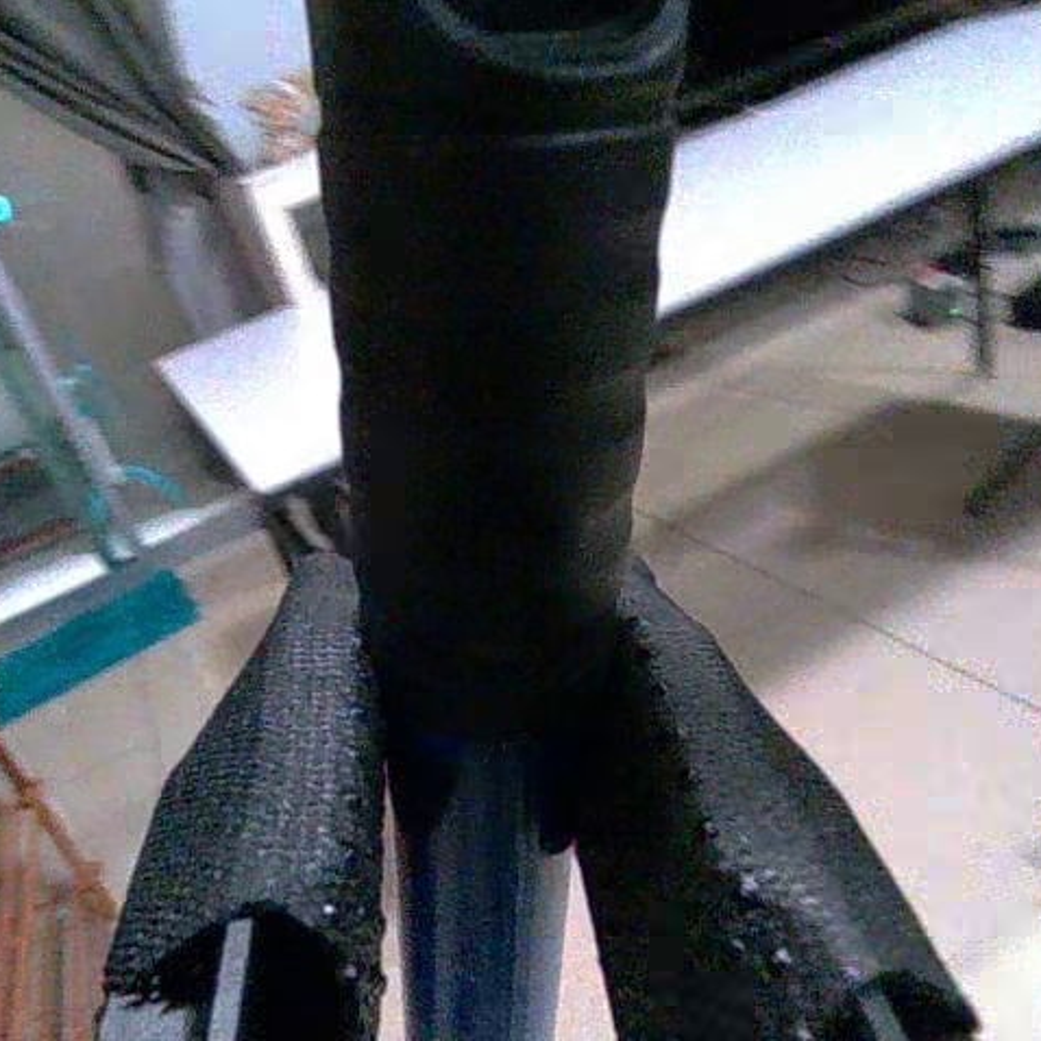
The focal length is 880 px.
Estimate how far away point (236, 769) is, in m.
0.06
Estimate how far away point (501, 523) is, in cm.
6.2
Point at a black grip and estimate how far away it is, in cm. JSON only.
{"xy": [499, 160], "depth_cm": 5.3}
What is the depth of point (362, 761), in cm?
6.5
